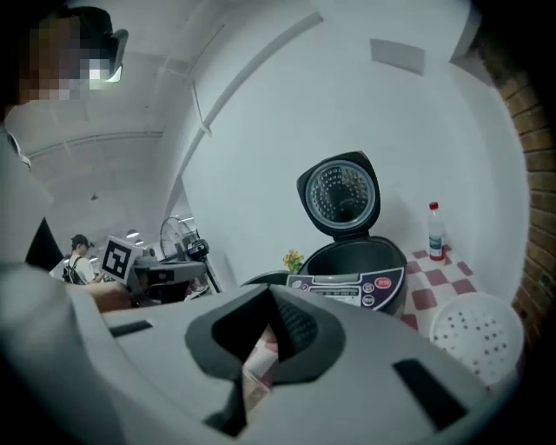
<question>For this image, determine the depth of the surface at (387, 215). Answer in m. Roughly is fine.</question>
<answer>It's about 0.46 m away.</answer>
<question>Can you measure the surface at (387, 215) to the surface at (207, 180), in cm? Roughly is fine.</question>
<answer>Around 143 cm.</answer>
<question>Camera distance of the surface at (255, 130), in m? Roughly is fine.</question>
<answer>It's about 0.73 m away.</answer>
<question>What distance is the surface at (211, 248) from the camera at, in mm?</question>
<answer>It's about 1543 mm away.</answer>
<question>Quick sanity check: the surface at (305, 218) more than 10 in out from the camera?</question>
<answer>yep</answer>
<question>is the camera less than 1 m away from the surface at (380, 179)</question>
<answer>yep</answer>
